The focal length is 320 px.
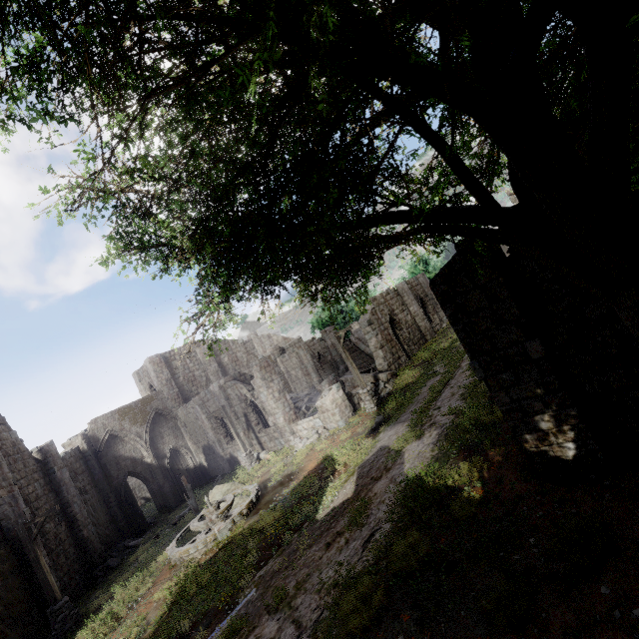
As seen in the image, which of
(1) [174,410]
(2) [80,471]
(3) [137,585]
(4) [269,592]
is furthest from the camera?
(1) [174,410]

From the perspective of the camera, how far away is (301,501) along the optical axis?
38.4 feet

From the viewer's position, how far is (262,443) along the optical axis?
23.7 m

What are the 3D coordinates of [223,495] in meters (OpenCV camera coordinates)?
(-5.27, 9.64, 17.47)

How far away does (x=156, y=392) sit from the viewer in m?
30.9

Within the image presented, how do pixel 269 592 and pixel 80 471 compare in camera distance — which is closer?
pixel 269 592

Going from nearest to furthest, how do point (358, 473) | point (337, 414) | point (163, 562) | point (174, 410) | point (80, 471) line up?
point (358, 473), point (163, 562), point (337, 414), point (80, 471), point (174, 410)

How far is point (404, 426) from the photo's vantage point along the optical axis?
12680 mm

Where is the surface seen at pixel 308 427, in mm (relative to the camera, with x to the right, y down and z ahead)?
(-713, 6723, 19828)

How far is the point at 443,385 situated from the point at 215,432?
20.6 meters

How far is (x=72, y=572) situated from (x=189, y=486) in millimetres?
7743

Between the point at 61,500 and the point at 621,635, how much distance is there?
26.4 metres

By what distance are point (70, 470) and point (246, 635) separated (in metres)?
22.3

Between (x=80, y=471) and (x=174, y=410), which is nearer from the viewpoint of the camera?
(x=80, y=471)

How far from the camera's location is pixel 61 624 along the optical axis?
503 inches

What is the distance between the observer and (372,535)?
7.62 metres

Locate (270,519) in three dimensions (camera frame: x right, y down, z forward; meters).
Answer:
(-1.78, 7.20, 11.49)

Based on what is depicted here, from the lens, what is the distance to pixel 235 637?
273 inches

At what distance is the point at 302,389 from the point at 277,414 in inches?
718

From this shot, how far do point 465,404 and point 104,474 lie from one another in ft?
91.1

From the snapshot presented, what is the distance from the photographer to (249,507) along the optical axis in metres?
13.3

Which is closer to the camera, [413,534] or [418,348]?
[413,534]

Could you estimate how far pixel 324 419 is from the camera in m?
18.4
